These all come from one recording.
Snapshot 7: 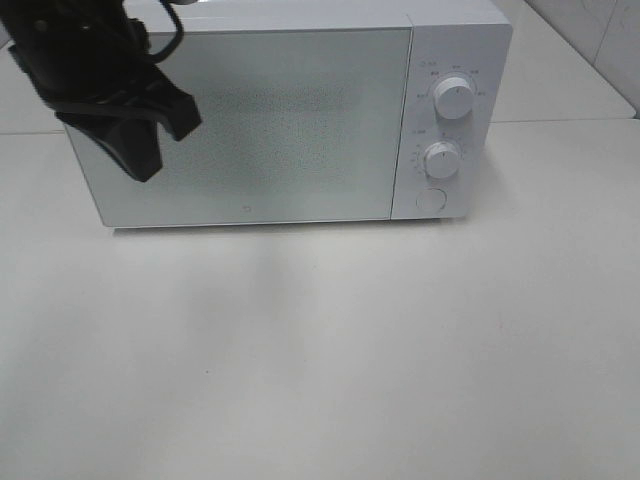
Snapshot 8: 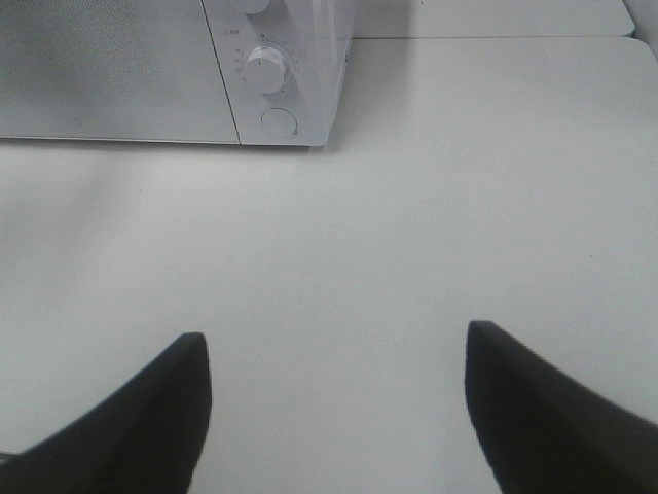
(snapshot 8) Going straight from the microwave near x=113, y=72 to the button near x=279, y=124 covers 0.158 m.
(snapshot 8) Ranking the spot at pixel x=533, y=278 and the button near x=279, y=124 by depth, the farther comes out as the button near x=279, y=124.
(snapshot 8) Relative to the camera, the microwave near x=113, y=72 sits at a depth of 0.481 m.
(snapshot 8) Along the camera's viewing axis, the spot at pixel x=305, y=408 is 0.364 m out.
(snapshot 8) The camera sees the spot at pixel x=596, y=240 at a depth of 0.444 m.
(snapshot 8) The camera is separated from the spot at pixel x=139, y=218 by 0.494 m.
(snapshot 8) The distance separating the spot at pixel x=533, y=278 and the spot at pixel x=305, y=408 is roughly 0.210 m.
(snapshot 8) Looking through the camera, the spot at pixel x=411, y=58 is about 0.650 m away.
